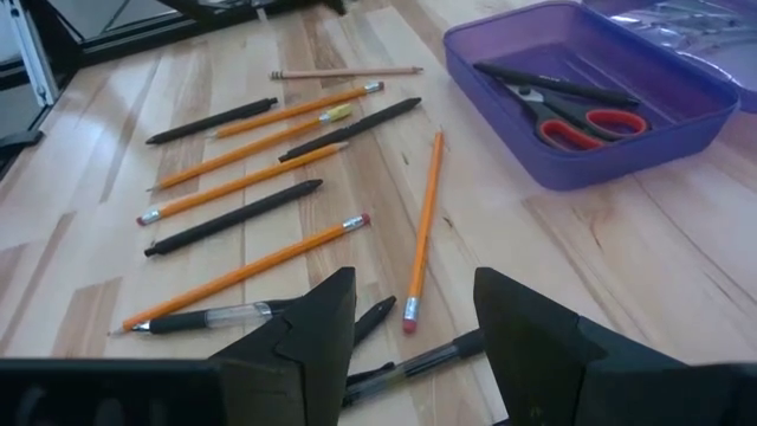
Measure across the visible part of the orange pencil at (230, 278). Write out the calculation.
True size ~ 18.7 cm
Endpoints: (110, 333), (368, 217)
Size in pixels = sqrt((368 - 110)**2 + (333 - 217)**2) = 283 px
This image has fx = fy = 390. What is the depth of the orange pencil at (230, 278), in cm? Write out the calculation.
Depth = focal length * true size / size in pixels = 390 * 18.7 / 283 = 25.8 cm
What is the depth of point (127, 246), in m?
0.303
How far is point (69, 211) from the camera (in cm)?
34.8
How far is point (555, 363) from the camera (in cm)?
6.7
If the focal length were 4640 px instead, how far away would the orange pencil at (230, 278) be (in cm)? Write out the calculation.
Depth = focal length * true size / size in pixels = 4640 * 18.7 / 283 = 306.6 cm
